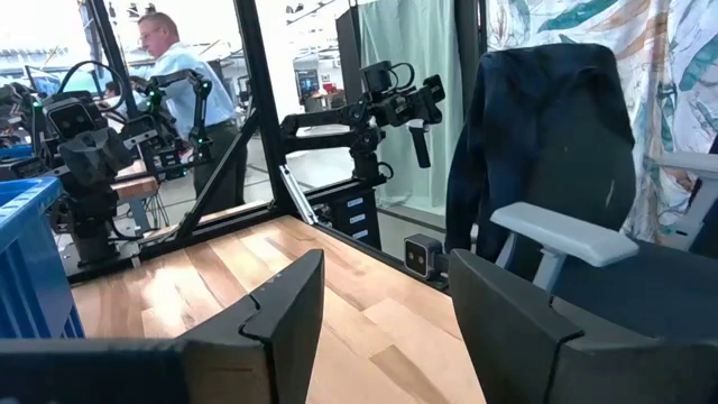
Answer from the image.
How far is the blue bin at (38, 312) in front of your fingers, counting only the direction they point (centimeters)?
About 16.0 cm along the axis.
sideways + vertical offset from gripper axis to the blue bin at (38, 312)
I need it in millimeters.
It's 287 mm to the left and 135 mm down.
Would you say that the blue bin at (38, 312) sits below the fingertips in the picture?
Yes.
